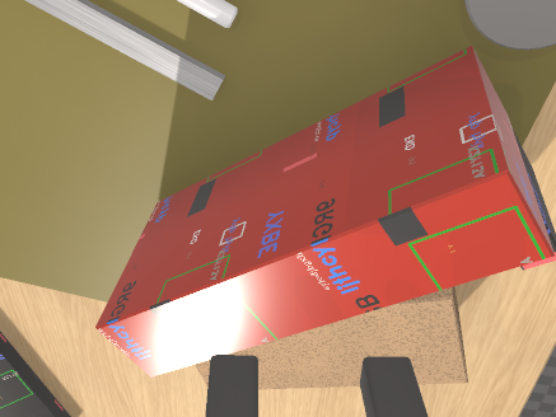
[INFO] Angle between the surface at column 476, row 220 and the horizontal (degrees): 0
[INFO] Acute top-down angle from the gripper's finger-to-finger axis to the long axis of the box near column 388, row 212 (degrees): 36
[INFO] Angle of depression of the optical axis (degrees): 50
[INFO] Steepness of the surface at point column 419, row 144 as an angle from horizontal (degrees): 90
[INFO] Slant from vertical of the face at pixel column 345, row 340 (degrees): 90
